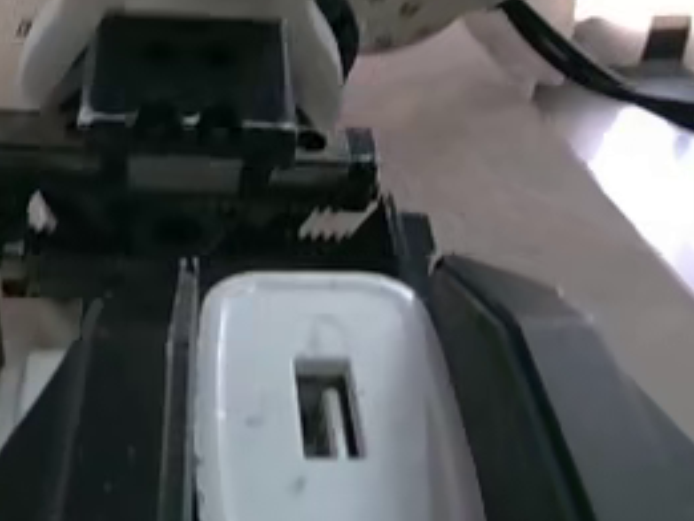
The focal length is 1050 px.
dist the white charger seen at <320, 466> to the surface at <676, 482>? 1.0 in
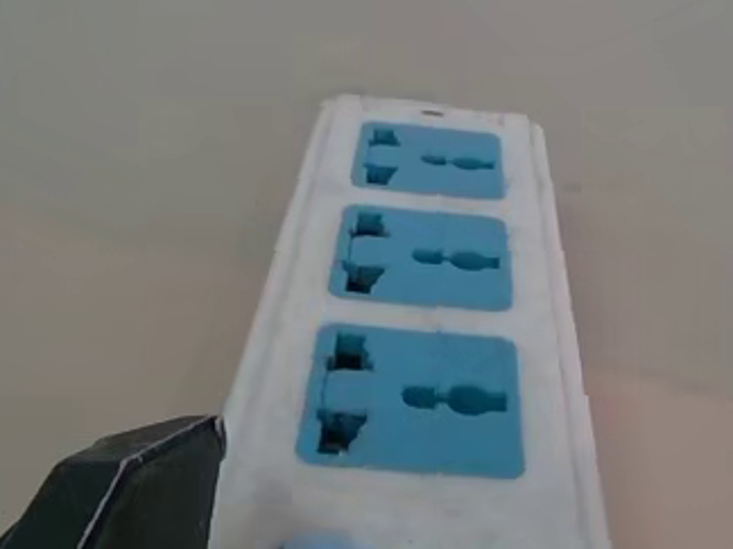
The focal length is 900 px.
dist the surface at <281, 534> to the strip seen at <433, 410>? 1.4 in
